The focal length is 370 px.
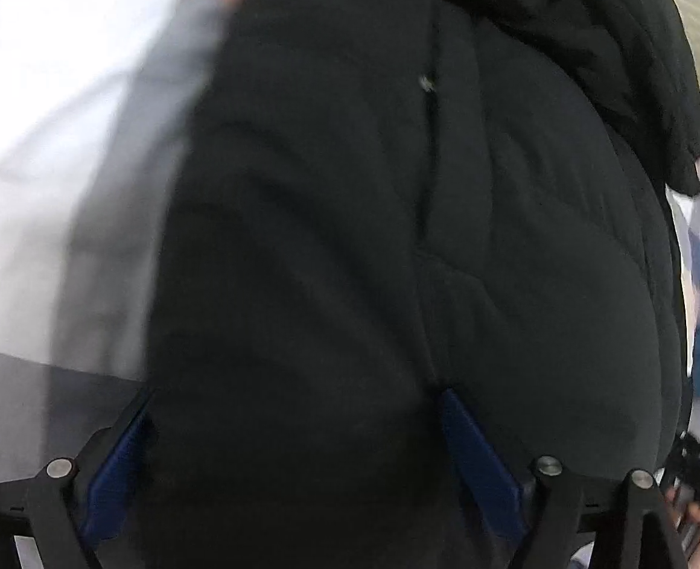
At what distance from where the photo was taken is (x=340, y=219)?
4.04 inches

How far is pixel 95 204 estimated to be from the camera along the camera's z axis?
0.324 feet

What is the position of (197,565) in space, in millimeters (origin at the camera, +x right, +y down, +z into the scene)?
(-37, 74, 71)

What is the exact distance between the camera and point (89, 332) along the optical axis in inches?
3.72

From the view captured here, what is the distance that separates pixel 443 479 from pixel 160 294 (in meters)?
0.103

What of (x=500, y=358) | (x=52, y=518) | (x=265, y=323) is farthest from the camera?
(x=500, y=358)

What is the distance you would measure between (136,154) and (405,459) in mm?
132

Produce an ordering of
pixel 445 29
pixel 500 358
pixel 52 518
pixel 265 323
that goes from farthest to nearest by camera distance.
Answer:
pixel 445 29
pixel 500 358
pixel 265 323
pixel 52 518

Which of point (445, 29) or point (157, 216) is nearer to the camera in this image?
point (157, 216)

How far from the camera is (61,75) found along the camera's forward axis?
0.093 metres

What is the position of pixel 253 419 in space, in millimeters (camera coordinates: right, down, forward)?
(-24, 35, 89)

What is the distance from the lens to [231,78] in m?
0.104

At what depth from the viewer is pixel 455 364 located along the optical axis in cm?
12.0

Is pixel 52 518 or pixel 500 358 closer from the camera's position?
pixel 52 518

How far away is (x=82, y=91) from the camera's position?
97 mm

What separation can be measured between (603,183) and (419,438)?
0.182 m

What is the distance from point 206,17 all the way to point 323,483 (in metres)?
0.183

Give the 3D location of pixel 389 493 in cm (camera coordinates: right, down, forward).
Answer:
(1.3, 6.0, 9.5)

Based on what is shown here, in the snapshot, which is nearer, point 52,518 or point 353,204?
point 52,518

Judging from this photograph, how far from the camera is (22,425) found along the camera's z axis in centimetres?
7.8

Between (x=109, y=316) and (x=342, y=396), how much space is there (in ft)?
0.250

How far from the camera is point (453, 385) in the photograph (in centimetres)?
11.7
